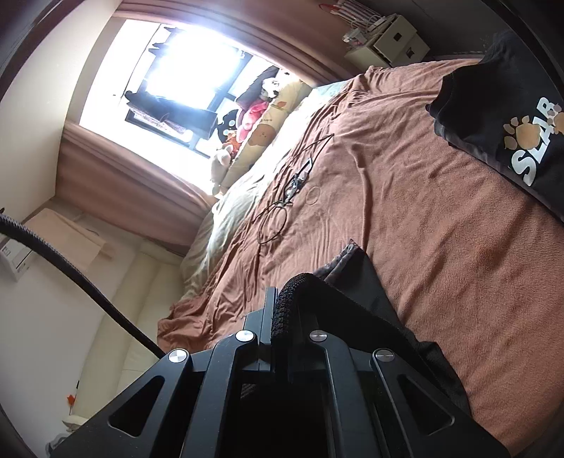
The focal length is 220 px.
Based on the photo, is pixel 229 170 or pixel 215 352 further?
pixel 229 170

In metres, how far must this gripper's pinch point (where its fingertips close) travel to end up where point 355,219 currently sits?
0.248

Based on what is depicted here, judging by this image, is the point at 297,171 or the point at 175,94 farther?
the point at 175,94

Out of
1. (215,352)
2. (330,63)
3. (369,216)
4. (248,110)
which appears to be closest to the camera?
(215,352)

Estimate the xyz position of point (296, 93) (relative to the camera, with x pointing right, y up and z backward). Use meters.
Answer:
(0.097, 0.926, -1.159)

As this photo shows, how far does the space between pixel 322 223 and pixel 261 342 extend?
1.134 ft

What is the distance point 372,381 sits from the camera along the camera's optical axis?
2.58 inches

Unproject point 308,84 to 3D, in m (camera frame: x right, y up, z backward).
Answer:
(0.167, 0.957, -1.092)

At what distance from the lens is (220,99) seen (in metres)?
1.618

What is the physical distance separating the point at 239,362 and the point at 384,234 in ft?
0.854

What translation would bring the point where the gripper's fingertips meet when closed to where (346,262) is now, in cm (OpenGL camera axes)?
(8.9, 0.7, -16.4)

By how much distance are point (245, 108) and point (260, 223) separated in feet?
3.693

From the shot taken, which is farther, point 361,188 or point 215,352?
point 361,188

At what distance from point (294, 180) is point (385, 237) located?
0.376 m

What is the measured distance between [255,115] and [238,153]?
288 mm

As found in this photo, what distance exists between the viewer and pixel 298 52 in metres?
0.938

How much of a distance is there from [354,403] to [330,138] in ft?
1.740

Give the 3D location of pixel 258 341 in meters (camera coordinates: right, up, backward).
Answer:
(-0.010, -0.042, -0.086)

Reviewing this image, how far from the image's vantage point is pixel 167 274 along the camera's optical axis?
1628mm

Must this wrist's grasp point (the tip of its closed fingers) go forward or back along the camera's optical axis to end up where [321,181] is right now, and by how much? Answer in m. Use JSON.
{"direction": "forward", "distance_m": 0.344}

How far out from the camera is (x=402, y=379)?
2.29 inches

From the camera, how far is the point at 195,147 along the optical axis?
176.6 cm

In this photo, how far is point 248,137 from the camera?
4.418 ft

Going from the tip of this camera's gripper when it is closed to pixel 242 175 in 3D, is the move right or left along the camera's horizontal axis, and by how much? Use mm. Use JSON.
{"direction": "left", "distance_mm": 264}

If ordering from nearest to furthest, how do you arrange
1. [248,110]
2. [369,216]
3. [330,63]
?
[369,216]
[330,63]
[248,110]

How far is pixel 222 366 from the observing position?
67 millimetres

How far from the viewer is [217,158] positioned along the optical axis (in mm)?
1414
